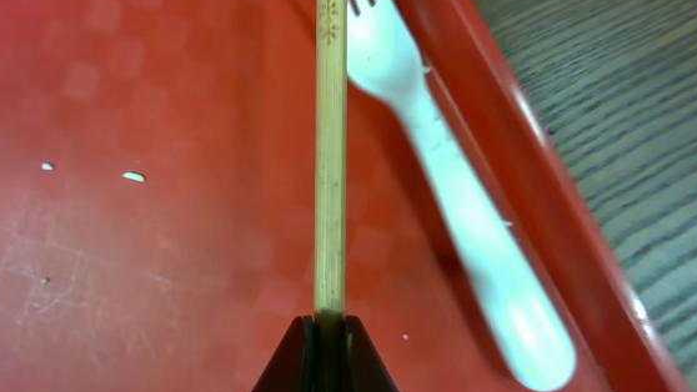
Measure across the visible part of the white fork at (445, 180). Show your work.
Physical span ≈ 13.7 cm
Edges: (356, 10), (555, 389)
Apparent span = √((555 − 356)² + (389 − 10)²) = 428 px
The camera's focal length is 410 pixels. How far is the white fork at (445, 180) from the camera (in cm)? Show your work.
Depth = focal length × physical span ÷ apparent span = 410 × 13.7 ÷ 428 = 13.1 cm
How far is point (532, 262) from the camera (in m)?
0.132
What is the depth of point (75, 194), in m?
0.137
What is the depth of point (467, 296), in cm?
13.4
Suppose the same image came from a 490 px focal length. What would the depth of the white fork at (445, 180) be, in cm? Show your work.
Depth = focal length × physical span ÷ apparent span = 490 × 13.7 ÷ 428 = 15.7 cm
